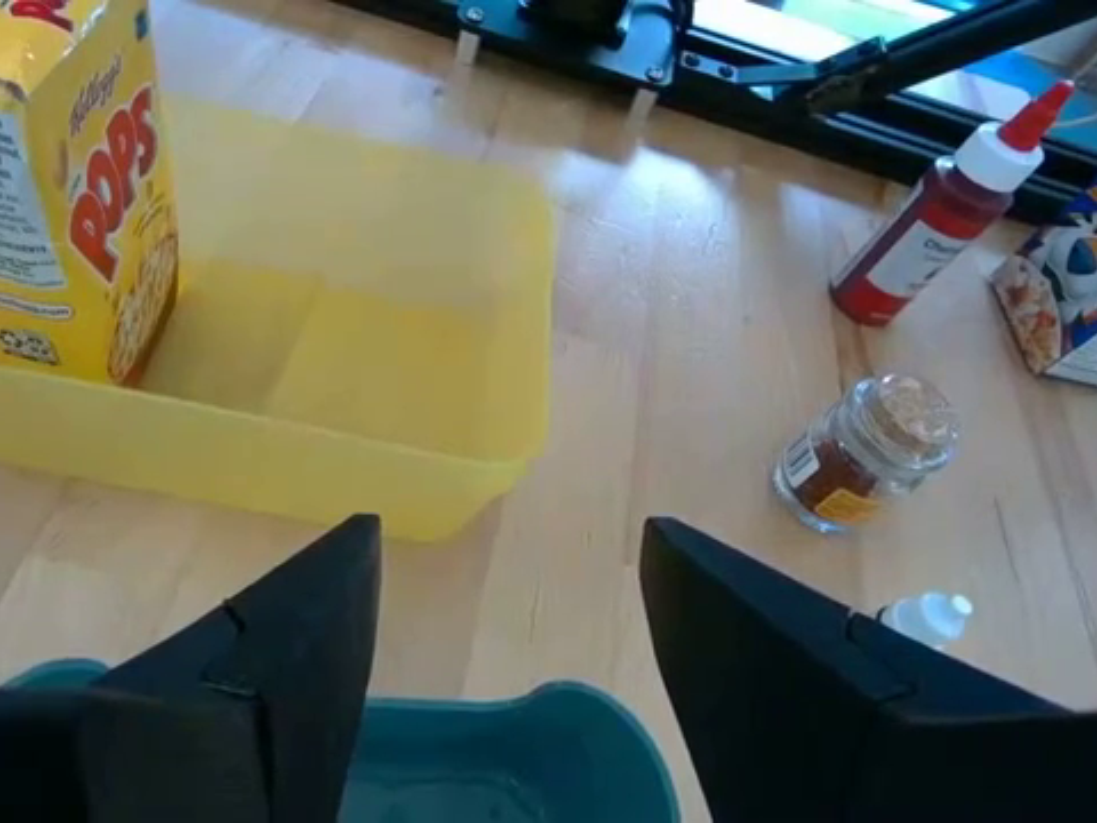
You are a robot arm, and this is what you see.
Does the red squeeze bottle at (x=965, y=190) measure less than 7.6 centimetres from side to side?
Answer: Yes.
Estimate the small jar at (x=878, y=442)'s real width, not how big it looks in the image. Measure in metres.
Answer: 0.038 metres.
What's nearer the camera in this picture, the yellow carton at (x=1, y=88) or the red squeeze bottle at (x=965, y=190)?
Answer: The yellow carton.
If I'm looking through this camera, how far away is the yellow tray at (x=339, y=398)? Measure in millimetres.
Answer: 280 millimetres.
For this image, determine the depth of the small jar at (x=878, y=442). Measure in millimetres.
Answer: 251 millimetres.
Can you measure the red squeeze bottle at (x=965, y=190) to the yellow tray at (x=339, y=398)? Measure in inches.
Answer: 10.7 inches.
